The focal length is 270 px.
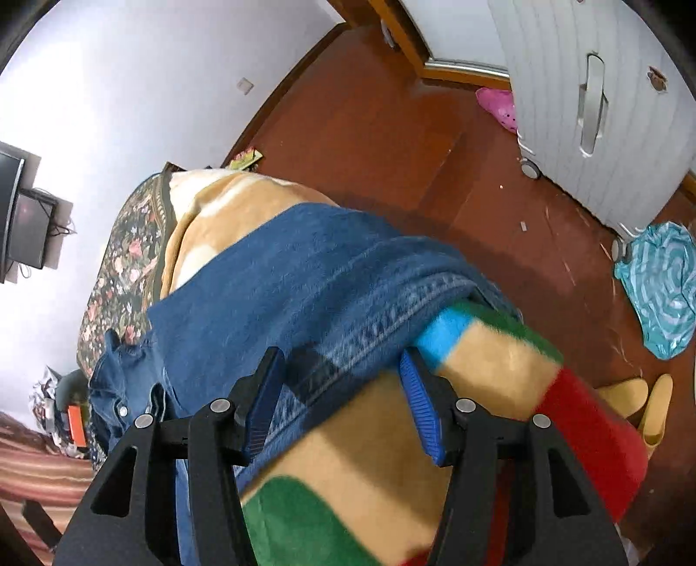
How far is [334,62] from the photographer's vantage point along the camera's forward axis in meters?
1.137

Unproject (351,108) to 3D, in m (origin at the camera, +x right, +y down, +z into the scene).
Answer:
(0.050, -0.759, 0.942)

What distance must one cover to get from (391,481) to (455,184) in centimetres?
71.7

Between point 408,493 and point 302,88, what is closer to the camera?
point 408,493

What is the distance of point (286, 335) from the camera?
0.438 ft

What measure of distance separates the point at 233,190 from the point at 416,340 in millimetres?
245

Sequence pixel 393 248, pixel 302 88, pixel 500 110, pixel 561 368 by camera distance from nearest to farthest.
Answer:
pixel 561 368
pixel 393 248
pixel 500 110
pixel 302 88

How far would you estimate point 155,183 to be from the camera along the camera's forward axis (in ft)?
1.907

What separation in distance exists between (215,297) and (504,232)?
62.0 centimetres

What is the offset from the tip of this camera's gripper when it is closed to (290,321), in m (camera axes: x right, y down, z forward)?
(-0.027, -0.020, 0.008)

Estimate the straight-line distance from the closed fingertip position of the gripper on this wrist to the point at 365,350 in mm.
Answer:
22

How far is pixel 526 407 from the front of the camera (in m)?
0.073

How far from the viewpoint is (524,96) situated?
303mm

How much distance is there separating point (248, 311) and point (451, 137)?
31.12 inches

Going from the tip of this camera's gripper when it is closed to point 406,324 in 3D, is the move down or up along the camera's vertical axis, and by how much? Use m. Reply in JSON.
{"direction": "up", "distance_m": 0.021}

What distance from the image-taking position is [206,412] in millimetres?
69

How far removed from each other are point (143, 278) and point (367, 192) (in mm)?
658

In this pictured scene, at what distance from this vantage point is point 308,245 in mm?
164

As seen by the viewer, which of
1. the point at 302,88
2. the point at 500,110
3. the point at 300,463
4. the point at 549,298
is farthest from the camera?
the point at 302,88

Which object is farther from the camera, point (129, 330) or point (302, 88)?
point (302, 88)

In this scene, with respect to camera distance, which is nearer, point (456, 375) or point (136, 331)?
point (456, 375)

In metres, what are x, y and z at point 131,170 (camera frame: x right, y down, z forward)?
(-1.123, -0.636, 1.015)

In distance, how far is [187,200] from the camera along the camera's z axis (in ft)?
1.425

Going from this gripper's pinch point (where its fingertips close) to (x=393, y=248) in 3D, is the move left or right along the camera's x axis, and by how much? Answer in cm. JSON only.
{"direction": "right", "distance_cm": 2.8}

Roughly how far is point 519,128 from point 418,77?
24.60 inches

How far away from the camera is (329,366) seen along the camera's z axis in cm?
11.5

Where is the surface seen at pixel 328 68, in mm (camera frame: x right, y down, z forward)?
(-62, -1256, 1148)
